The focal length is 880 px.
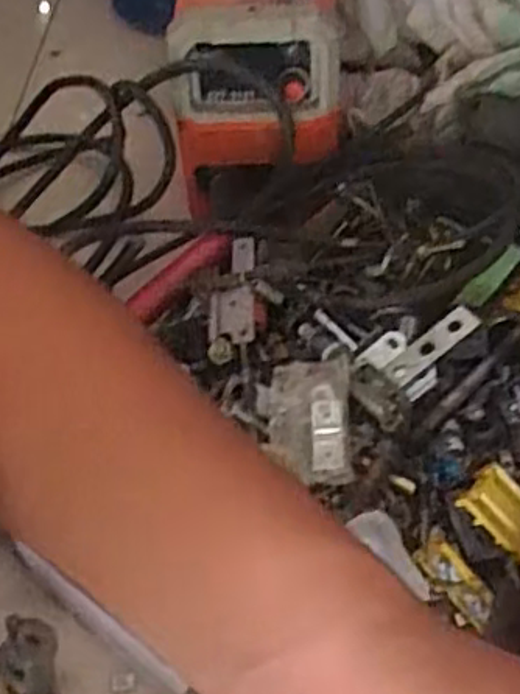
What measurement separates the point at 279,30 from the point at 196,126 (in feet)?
0.370

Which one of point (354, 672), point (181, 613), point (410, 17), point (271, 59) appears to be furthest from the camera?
point (410, 17)

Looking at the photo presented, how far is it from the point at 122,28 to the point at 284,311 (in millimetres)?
605

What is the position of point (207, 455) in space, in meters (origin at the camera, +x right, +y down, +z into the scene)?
(-0.015, 0.032, 0.258)

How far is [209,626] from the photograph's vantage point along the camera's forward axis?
23.7cm

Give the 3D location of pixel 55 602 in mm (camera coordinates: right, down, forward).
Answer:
(-144, 180, 626)

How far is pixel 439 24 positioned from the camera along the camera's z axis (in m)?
0.818

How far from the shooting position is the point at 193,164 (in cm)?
79.5

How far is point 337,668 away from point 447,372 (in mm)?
412

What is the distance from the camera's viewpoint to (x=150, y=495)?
260 mm

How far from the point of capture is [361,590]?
0.213 m

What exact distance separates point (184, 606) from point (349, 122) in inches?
26.63

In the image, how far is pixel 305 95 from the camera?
73.8 cm

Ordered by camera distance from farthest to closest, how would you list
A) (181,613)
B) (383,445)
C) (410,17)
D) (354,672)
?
(410,17)
(383,445)
(181,613)
(354,672)

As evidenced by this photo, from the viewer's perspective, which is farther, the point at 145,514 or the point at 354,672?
the point at 145,514

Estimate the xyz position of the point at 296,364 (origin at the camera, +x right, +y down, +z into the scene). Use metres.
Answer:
(0.025, 0.012, 0.602)

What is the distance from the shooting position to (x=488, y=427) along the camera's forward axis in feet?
1.907

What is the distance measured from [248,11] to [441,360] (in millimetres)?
337

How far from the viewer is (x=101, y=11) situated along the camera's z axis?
1.134 meters

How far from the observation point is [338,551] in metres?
0.221

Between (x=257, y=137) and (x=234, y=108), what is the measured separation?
0.034 metres

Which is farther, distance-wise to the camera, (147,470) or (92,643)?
(92,643)

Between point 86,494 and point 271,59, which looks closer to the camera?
point 86,494
